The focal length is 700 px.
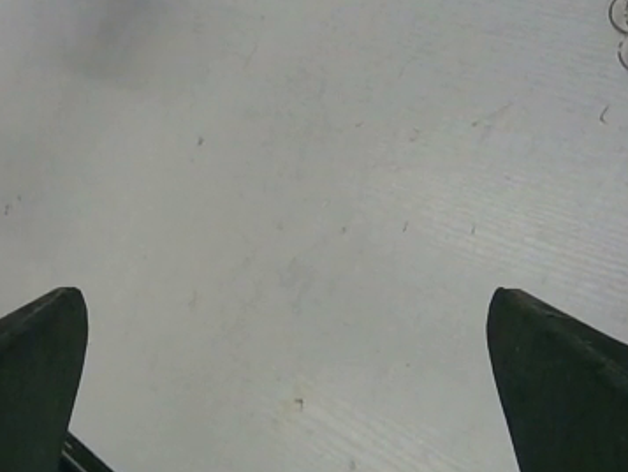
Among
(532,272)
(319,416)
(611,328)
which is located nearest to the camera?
(611,328)

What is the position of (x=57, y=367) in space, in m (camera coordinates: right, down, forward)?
(-0.048, 0.025, 0.130)

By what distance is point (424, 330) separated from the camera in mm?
371

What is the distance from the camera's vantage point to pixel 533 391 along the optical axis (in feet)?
0.398

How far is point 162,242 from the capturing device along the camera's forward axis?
47.2 centimetres

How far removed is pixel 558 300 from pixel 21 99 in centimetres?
46.4

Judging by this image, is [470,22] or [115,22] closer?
[470,22]

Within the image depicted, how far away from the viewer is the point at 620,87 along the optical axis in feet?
1.138

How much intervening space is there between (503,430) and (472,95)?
0.582ft

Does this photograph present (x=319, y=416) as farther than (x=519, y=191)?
Yes

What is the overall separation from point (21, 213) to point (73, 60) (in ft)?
0.431

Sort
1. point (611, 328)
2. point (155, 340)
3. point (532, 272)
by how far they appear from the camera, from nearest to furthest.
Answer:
point (611, 328) → point (532, 272) → point (155, 340)

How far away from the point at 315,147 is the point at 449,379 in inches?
6.31

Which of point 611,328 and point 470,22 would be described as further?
point 470,22

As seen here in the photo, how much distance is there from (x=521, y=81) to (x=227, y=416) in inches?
10.09

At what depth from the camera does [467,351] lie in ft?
1.174

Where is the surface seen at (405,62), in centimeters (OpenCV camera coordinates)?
(5.4, -10.3, 40.8)

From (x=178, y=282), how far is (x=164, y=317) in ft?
0.082

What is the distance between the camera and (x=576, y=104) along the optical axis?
35.6cm

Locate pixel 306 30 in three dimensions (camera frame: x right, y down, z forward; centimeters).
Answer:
(-0.5, -13.4, 44.9)

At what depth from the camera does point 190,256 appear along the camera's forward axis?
458mm

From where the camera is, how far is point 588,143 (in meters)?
0.349

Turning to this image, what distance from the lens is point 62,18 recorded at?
57.7 centimetres
